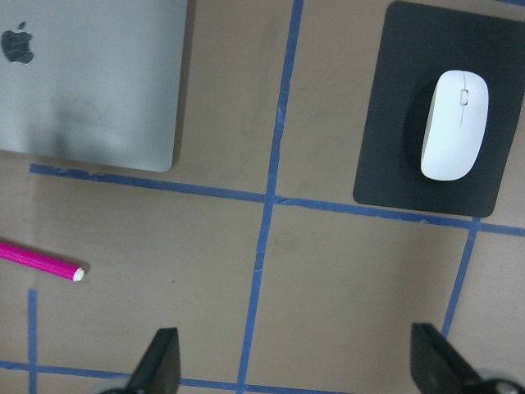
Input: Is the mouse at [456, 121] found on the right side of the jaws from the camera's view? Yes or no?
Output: yes
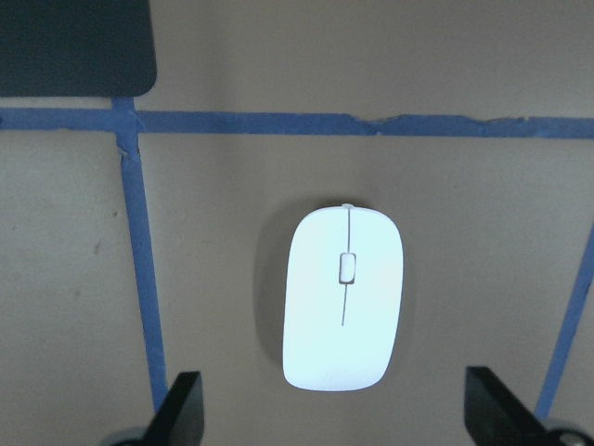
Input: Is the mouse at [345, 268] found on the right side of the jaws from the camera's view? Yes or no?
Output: yes
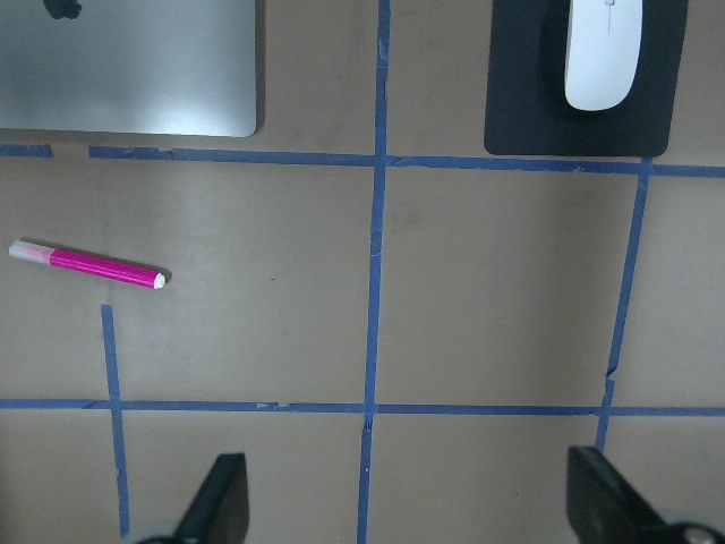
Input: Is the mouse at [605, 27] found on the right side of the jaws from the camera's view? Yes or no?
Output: yes
